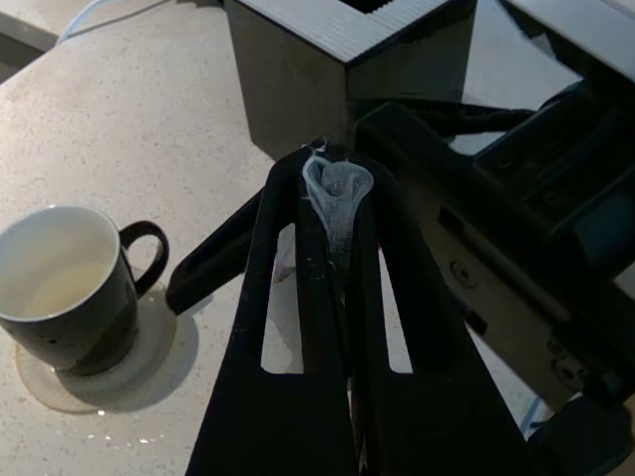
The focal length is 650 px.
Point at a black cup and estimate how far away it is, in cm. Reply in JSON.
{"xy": [58, 289], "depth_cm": 41.3}
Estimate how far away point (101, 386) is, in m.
0.446
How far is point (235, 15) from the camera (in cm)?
46.2
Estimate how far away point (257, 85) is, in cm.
49.4
